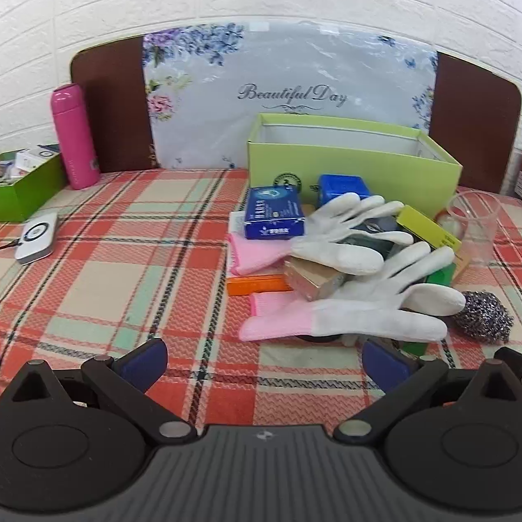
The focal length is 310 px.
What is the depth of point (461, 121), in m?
0.421
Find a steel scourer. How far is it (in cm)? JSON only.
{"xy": [480, 315], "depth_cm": 21.7}
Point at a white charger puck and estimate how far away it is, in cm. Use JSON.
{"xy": [36, 237], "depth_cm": 32.3}
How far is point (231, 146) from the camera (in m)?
0.498
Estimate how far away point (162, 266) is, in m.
0.310
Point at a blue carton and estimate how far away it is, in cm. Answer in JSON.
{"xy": [273, 212], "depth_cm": 29.3}
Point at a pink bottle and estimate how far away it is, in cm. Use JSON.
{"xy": [74, 136], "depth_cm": 42.5}
